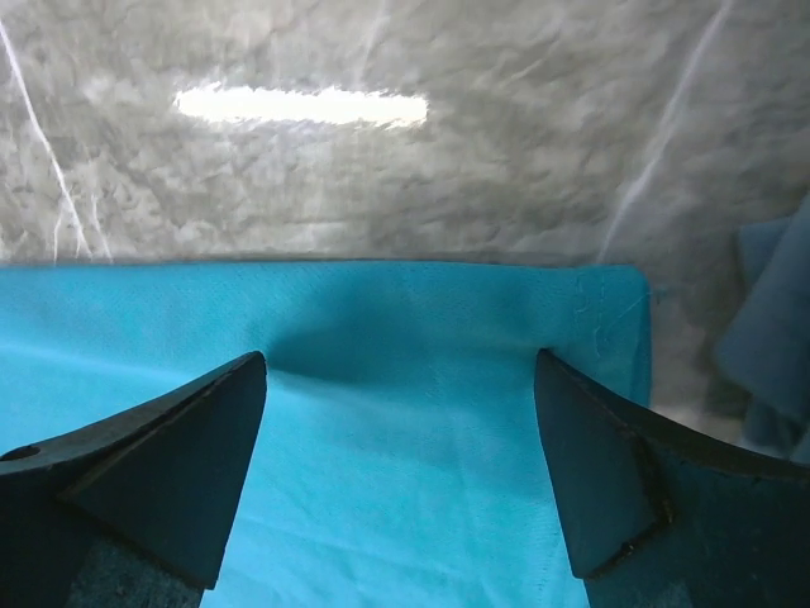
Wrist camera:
Question: What is the fingertip distance to the teal cloth at pixel (x=398, y=490) in millimetres? A rough figure will do. Tell me briefly.
Answer: 57 millimetres.

